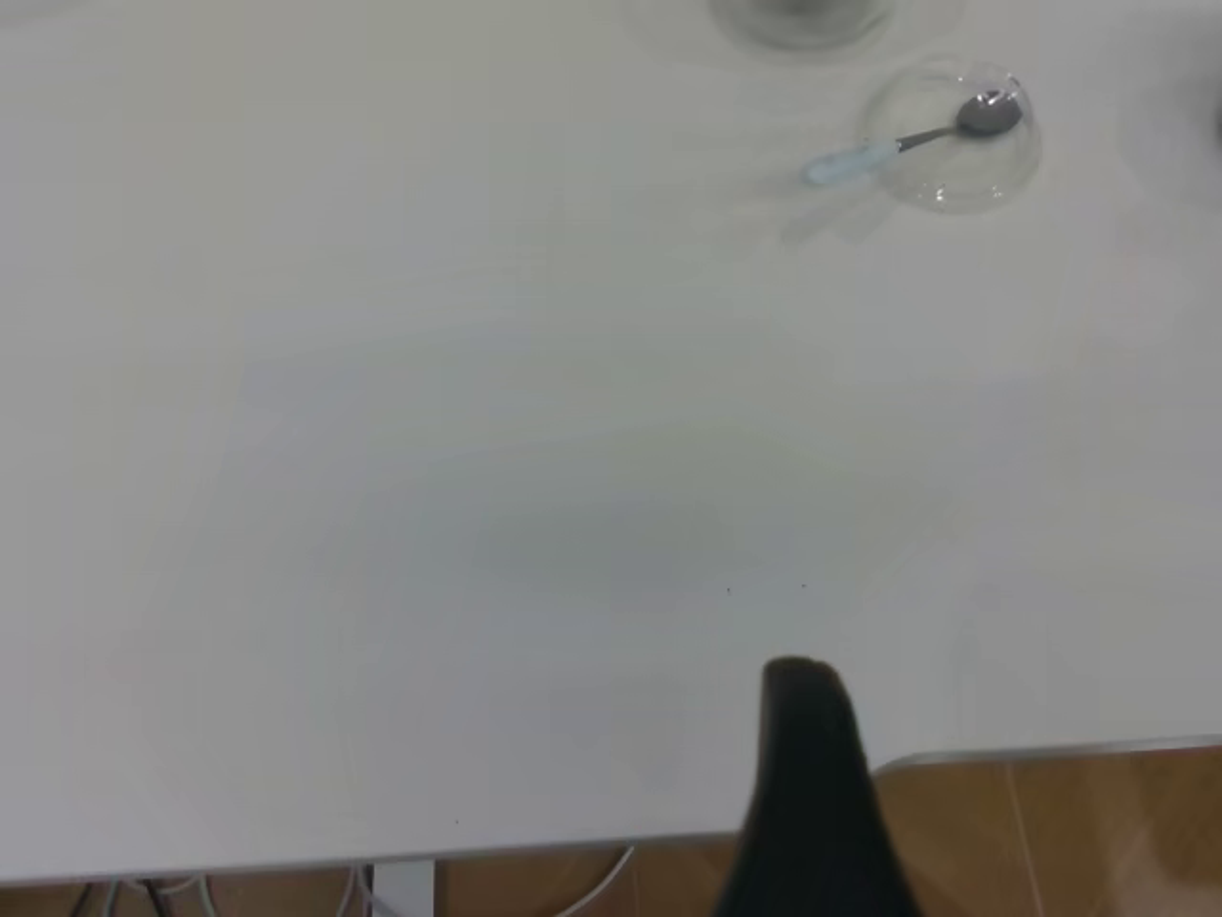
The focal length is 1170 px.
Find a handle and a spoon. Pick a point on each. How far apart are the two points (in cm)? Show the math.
Handle: at (837, 167), depth ≈ 58.3 cm
Spoon: at (990, 113), depth ≈ 59.6 cm
Offset across the image ≈ 8.4 cm
Depth offset = 59.6 - 58.3 = 1.3 cm
Distance = sqrt(offset across the image^2 + depth offset^2) = sqrt(8.4^2 + 1.3^2) = 8.5 cm
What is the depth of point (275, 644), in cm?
47.7
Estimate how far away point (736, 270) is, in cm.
55.8
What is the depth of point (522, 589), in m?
0.488
